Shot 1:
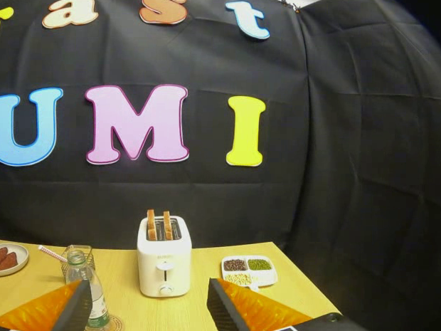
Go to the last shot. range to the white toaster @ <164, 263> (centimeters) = 44.2
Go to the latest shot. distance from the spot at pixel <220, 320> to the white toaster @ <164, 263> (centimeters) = 38.7
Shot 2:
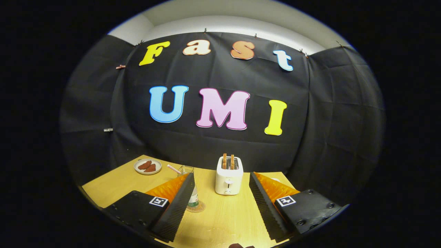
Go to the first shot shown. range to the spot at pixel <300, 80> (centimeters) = 100.9
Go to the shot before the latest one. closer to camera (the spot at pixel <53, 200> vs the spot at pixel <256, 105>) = spot at pixel <53, 200>
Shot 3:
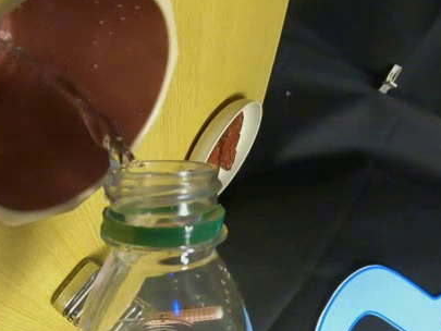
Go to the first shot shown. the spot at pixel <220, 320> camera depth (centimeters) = 10.1
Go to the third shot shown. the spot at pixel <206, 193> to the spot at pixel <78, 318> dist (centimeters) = 30.1
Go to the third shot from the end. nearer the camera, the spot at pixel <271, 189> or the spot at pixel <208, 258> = spot at pixel <208, 258>
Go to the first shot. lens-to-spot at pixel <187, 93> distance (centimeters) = 81.7
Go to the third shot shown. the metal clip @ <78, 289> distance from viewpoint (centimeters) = 32.2
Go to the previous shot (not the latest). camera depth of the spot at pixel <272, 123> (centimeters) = 81.1
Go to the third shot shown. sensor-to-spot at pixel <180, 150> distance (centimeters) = 46.4
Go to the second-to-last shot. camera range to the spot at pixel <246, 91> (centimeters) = 77.8
